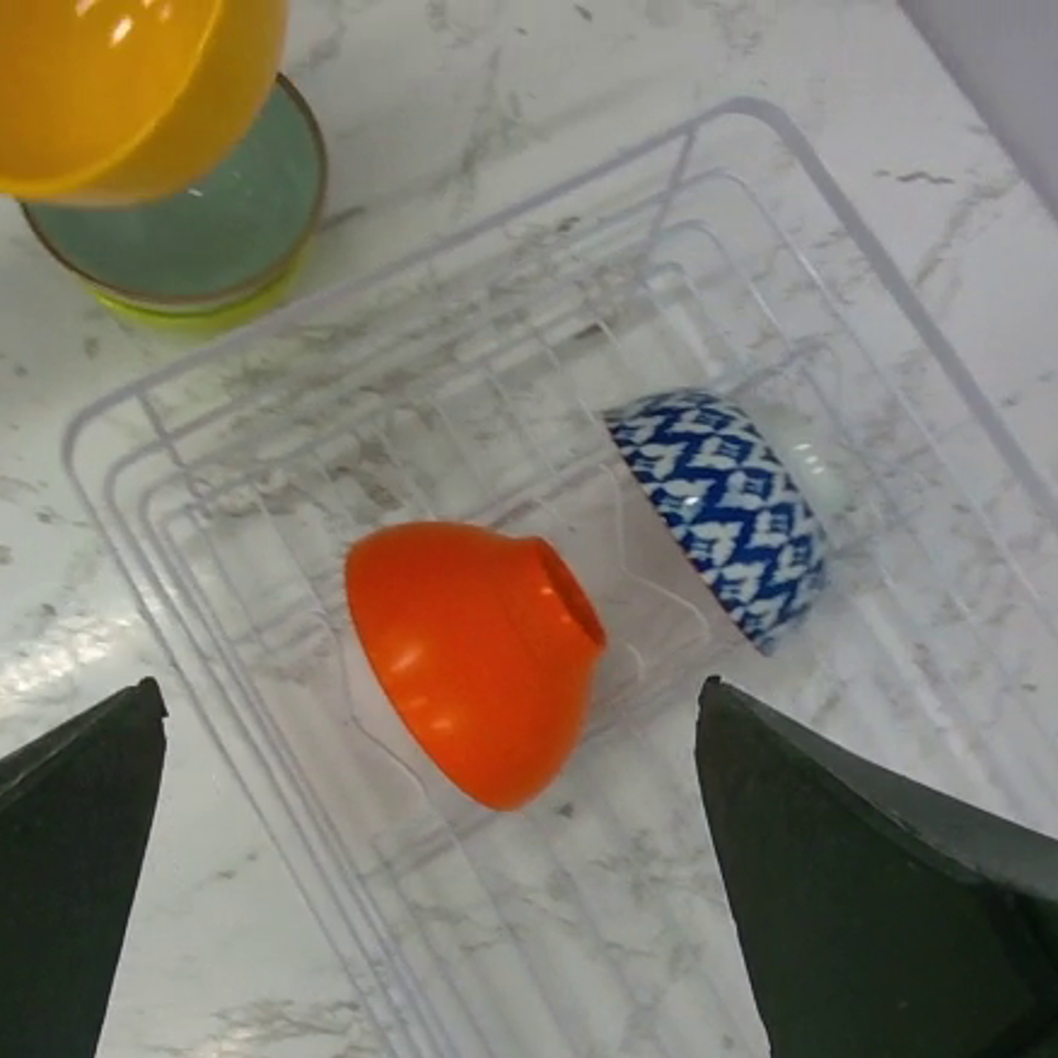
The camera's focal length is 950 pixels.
On the screen, to get to the yellow-orange bowl at [71, 102], which vertical direction does the blue-white zigzag bowl at [716, 481] need to take? Answer: up
right or left: where does the dish rack at [544, 965] have to go to get to the yellow-orange bowl at [71, 102]? Answer: left
Assess: is the blue-white zigzag bowl at [716, 481] narrow enough for a finger spread of 0.07 metres? Answer: yes
Which 3D move takes the pale mint green bowl at [199, 252] to the dish rack at [544, 965], stated as camera left/right, up/down and forward/back distances? In meters, please. Answer: 0.138 metres to the right; 0.290 metres down; 0.034 metres forward
Judging by the photo, is the blue-white zigzag bowl at [716, 481] more to the left or more to the right than the dish rack at [544, 965]? Answer: right
Is the pale mint green bowl at [199, 252] a place that the yellow-orange bowl at [71, 102] reaches by moving closer to the camera or farther from the camera? Answer: farther
